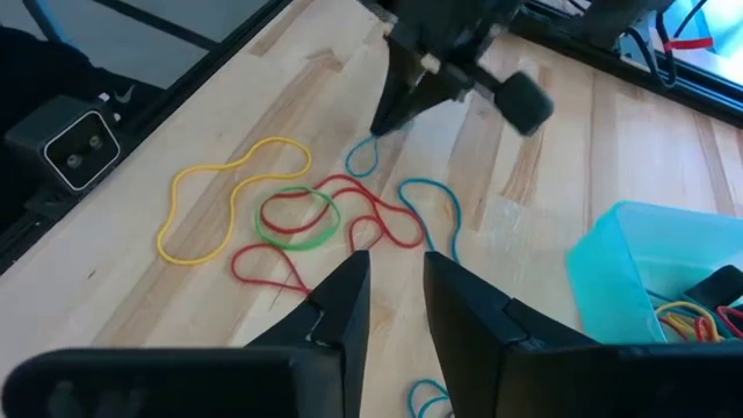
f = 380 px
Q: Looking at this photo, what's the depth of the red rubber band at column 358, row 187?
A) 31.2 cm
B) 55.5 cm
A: A
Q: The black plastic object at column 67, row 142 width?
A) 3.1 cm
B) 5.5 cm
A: B
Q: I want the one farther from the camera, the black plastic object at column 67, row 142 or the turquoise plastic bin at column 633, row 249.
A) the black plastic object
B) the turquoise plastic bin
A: B
